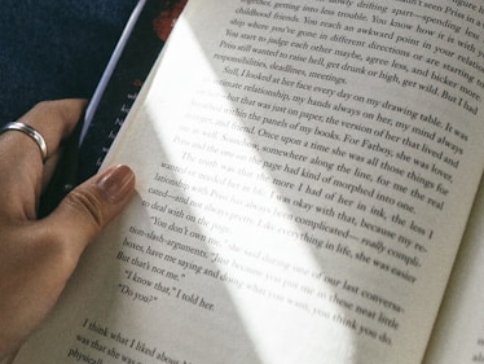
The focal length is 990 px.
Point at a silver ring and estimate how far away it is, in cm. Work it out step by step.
Location: (29, 134)
Endpoints: (7, 123), (47, 149)
Apparent size = sqrt((47 - 7)^2 + (149 - 123)^2) = 48 px
Physical size ≈ 1.8 cm
Distance = focal length * physical size / apparent size = 990 * 1.8 / 48 = 37.1 cm
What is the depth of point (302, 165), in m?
0.352
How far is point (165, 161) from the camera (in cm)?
36.8
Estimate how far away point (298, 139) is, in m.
0.356
